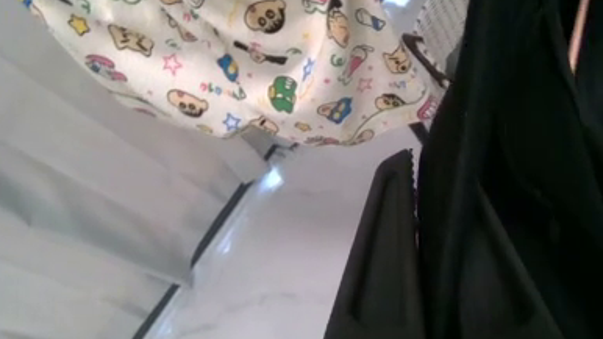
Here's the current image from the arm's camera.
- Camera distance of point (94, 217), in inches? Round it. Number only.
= 57
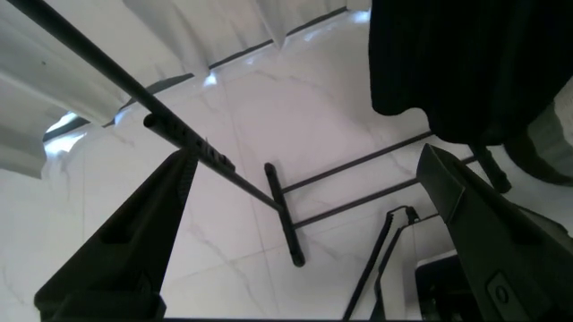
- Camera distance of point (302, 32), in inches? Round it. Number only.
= 54
